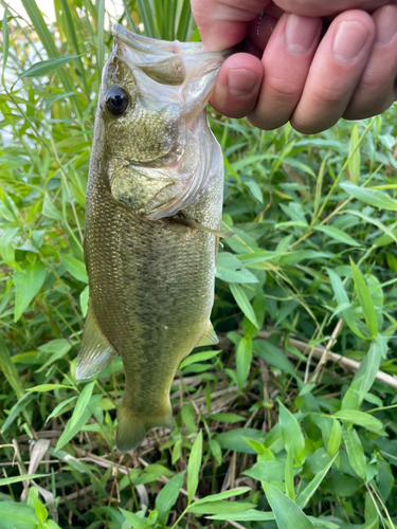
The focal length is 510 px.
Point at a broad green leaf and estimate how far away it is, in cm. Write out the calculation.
Location: (364, 299)
Endpoints: (350, 259), (376, 334)
Apparent size = √((376 − 350)² + (334 − 259)²) = 79 px
True size ≈ 4.2 cm
Depth = focal length × true size / apparent size = 510 × 4.2 / 79 = 27.1 cm
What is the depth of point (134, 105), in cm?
23.7
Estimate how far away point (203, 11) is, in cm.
23.6
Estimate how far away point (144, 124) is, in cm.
23.8
